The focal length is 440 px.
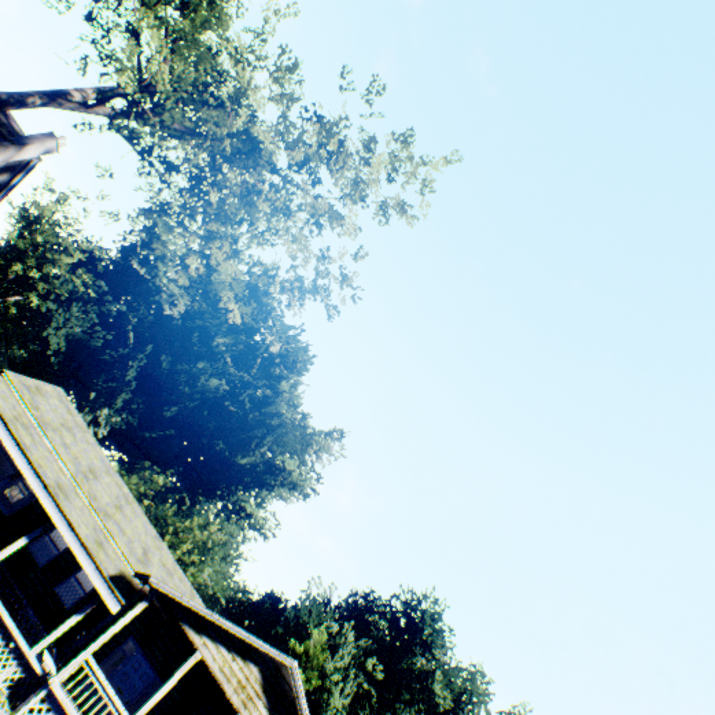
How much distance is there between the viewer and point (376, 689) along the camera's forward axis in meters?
44.2

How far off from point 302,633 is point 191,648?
3617 cm

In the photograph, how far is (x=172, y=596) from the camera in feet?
50.0

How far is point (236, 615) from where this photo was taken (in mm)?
54012

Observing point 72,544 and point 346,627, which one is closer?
point 72,544

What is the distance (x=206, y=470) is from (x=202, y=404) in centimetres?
1181

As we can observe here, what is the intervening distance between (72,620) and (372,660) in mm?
39596

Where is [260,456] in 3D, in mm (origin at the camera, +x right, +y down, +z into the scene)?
(-11546, 11270, 50585)

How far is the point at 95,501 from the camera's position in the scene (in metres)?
18.4

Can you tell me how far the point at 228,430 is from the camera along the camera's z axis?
52415 mm

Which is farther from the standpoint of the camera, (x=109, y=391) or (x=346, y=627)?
(x=346, y=627)

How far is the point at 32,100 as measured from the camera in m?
12.5

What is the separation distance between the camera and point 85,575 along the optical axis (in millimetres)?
25831

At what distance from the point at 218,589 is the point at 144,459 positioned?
128 ft

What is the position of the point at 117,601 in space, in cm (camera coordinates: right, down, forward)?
(-794, 795, 1431)

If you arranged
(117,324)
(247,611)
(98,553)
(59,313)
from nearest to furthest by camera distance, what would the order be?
(98,553)
(59,313)
(117,324)
(247,611)

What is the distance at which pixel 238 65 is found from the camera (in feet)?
54.1

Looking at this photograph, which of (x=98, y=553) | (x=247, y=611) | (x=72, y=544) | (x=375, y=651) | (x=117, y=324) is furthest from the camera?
(x=247, y=611)

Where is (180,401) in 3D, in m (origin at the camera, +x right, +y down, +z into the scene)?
(-19.30, 4.64, 46.39)

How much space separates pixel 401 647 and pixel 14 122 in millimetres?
58845

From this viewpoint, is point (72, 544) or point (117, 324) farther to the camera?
point (117, 324)

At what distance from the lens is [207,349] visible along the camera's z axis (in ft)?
155

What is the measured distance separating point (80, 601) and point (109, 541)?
2.45m
